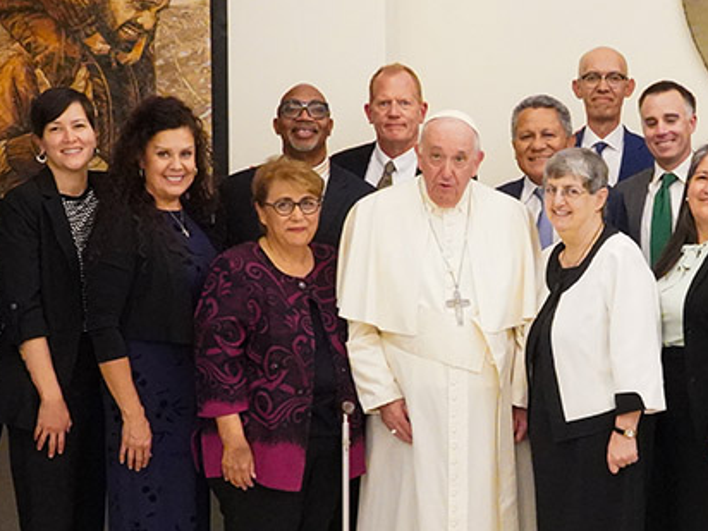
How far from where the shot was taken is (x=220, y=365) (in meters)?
4.70

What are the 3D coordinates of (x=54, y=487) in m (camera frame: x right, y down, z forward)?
(-0.86, 0.64, 4.87)

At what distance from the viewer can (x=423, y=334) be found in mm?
4800

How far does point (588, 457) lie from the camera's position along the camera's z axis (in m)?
4.69

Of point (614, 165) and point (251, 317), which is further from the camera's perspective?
point (614, 165)

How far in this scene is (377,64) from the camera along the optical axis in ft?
20.6

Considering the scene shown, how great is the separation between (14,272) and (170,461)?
0.70 metres

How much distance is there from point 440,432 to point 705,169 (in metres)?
1.08

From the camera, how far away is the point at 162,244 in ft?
15.7

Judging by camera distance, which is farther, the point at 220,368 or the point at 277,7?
the point at 277,7

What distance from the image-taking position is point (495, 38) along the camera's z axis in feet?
21.9

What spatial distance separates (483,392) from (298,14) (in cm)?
210

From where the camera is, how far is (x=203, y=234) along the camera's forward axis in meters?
5.00

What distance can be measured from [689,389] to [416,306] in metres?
0.82

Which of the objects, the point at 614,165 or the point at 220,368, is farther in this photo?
the point at 614,165

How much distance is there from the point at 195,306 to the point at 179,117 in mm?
546

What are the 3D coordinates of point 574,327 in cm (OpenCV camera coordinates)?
(63, 18, 466)

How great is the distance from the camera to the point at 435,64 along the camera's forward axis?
6.70 metres

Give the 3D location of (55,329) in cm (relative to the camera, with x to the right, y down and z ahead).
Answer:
(-85, 18, 484)

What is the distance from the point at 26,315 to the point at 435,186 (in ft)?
4.01

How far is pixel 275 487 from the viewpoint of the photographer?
474 cm
